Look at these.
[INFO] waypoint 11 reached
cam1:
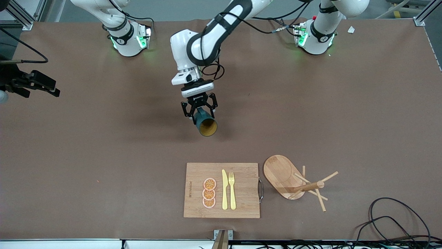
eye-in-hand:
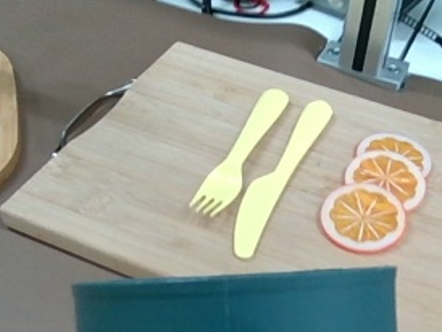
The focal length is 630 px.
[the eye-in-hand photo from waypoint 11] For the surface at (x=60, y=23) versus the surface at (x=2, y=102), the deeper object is the surface at (x=60, y=23).
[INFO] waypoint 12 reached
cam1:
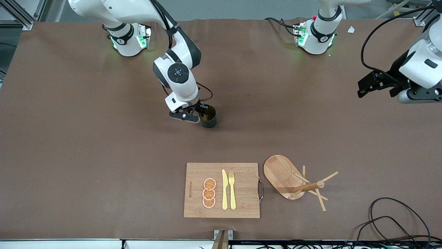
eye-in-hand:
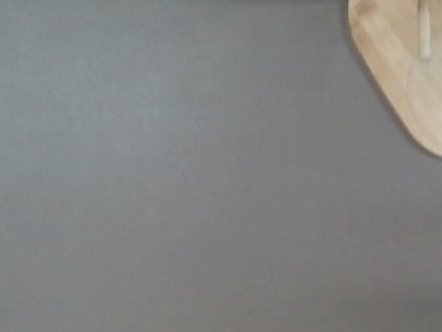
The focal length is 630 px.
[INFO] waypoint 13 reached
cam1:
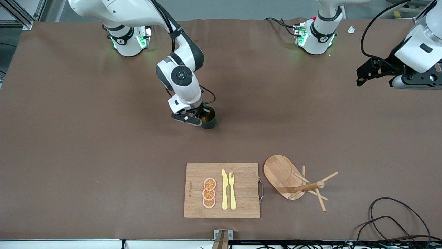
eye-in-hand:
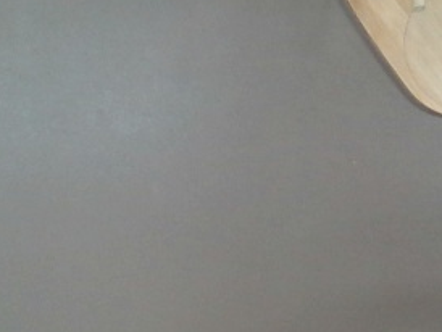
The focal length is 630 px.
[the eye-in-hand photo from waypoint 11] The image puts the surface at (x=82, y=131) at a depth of 507 millimetres.
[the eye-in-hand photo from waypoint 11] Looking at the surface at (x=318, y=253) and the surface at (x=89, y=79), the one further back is the surface at (x=89, y=79).
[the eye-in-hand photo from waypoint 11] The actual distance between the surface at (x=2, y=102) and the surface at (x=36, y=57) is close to 84 millimetres.
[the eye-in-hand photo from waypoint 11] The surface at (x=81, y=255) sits 405 millimetres from the camera.
